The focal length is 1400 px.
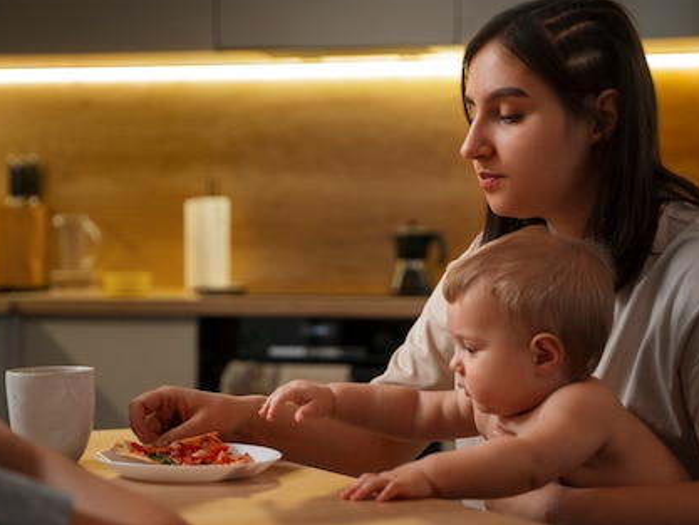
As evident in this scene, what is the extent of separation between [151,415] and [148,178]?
9.03ft

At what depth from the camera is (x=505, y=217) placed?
6.42 feet

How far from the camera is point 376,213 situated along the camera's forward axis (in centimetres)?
435

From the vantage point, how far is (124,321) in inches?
151

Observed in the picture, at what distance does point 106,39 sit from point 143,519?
10.5 ft

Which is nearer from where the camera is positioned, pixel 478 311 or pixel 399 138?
pixel 478 311

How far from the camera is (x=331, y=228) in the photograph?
14.4 feet

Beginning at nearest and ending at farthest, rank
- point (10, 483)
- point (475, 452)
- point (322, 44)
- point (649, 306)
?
point (10, 483), point (475, 452), point (649, 306), point (322, 44)

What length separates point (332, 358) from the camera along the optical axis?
3.79 metres

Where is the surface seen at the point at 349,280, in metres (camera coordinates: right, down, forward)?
(0.00, 0.06, 4.37)

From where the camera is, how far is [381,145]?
4.33m

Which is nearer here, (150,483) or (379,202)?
(150,483)

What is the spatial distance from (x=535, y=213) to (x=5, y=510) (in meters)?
1.12

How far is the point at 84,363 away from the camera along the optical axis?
390 cm

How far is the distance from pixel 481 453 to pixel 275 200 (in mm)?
3042

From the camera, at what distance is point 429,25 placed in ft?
12.7

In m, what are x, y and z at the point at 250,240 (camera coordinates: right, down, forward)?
(-0.31, -0.07, 4.41)

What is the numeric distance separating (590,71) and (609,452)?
1.84 ft

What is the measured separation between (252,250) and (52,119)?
2.57ft

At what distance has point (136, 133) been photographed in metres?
4.48

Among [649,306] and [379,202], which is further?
[379,202]

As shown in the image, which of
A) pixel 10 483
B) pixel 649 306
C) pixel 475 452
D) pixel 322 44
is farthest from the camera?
pixel 322 44

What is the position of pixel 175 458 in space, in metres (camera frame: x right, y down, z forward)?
(-0.20, 0.22, 1.58)
